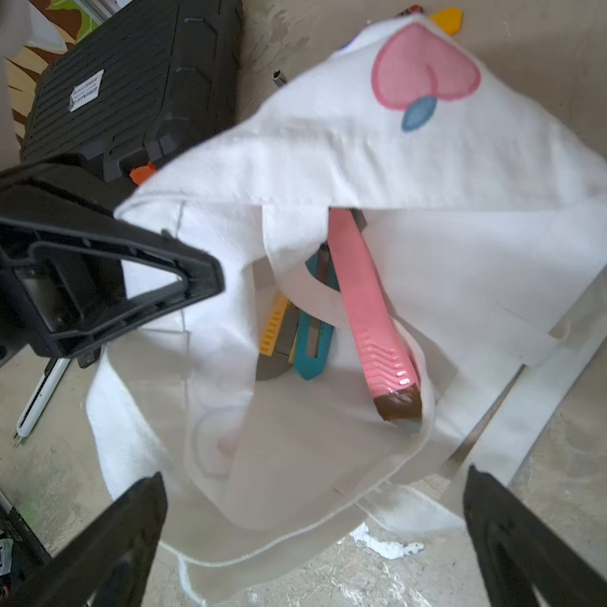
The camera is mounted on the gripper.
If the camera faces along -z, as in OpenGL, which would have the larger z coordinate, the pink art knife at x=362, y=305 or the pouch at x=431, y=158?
the pouch
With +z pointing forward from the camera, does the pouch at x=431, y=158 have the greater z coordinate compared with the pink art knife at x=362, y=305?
no
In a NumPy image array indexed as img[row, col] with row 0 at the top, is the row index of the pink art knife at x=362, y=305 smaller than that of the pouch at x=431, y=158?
no
